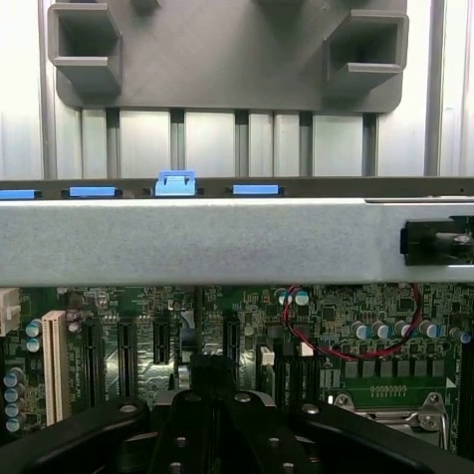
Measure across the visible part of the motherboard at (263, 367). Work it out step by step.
Actual size ~ 27.2 cm
Opposite edges: (5, 367), (460, 367)
Size in pixels = 460 - 5 = 455 px
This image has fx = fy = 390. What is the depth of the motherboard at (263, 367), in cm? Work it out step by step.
Distance = focal length * actual size / size in pixels = 390 * 27.2 / 455 = 23.3 cm
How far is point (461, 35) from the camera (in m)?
0.239
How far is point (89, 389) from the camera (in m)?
0.232
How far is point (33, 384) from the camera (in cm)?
23.2
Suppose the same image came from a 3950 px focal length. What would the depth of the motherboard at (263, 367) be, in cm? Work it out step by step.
Distance = focal length * actual size / size in pixels = 3950 * 27.2 / 455 = 236.1 cm
